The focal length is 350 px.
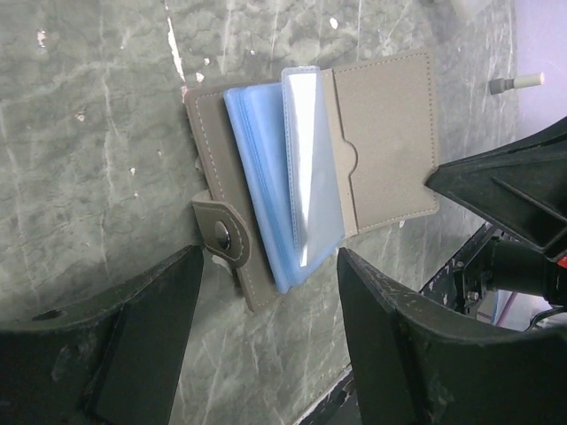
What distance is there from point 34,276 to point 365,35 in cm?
24.1

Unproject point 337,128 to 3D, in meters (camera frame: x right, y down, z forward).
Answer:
(0.032, -0.050, 0.203)

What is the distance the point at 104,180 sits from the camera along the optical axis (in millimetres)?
127

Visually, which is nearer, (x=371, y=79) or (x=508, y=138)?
(x=371, y=79)

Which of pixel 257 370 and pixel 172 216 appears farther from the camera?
pixel 257 370

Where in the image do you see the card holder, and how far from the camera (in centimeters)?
(387,132), 20.6 centimeters

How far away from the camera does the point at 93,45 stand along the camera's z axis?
12.3cm

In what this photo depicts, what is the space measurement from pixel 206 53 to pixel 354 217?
127 millimetres

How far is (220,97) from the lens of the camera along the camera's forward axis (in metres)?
0.141

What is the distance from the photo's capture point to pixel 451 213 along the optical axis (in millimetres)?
364

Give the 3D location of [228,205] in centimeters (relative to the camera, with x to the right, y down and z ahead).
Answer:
(-2.2, -0.4, 14.2)

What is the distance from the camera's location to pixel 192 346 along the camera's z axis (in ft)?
0.509

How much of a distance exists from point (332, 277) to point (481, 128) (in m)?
0.329

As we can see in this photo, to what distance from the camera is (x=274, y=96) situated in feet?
0.517

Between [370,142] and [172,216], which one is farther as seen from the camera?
[370,142]

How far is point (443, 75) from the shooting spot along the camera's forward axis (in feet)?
1.112

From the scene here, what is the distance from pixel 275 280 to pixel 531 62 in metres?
0.649

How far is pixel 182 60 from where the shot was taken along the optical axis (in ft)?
0.482
